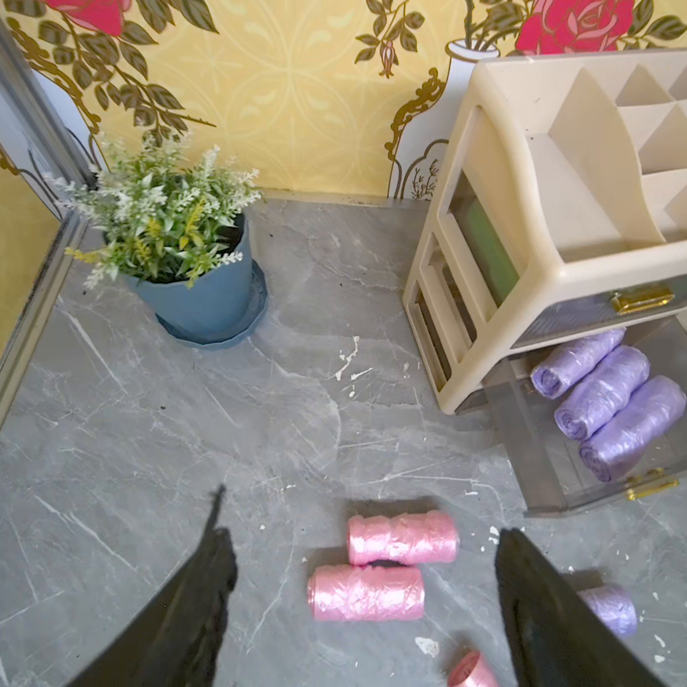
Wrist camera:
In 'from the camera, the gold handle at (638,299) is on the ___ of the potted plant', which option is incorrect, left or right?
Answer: left
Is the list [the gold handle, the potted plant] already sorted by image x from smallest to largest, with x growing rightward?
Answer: no
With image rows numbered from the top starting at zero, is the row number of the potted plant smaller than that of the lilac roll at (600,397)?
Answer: yes
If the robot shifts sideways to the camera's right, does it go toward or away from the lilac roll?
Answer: toward
